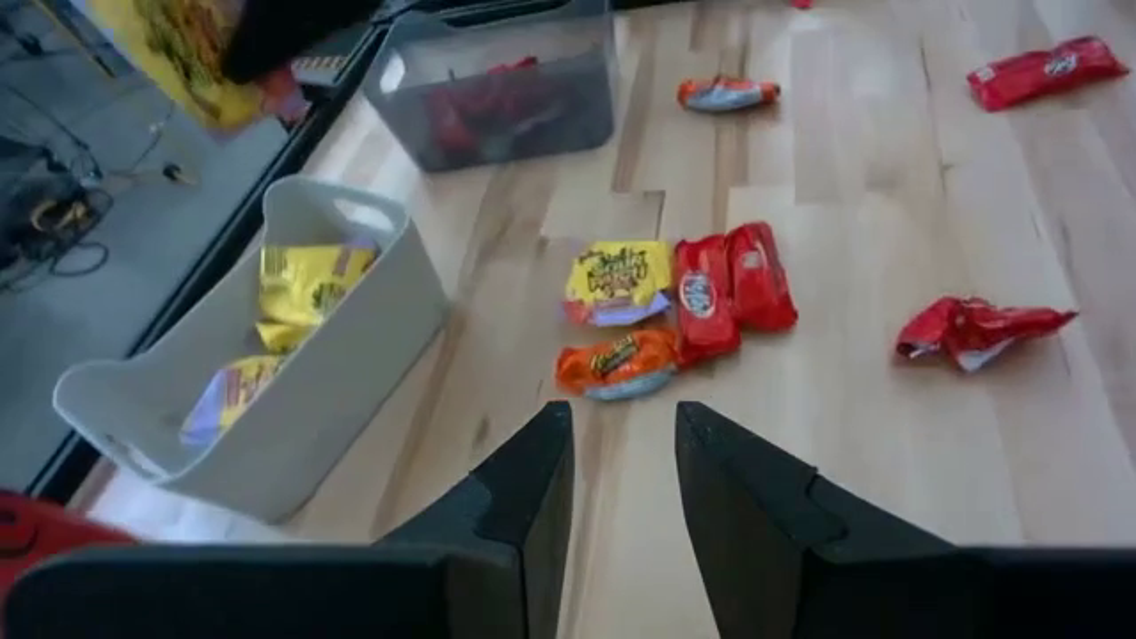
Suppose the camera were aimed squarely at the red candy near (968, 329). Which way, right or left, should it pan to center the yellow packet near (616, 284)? left
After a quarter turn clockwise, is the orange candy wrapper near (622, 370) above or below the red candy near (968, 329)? above
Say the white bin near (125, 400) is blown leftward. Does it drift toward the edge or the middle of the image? the edge
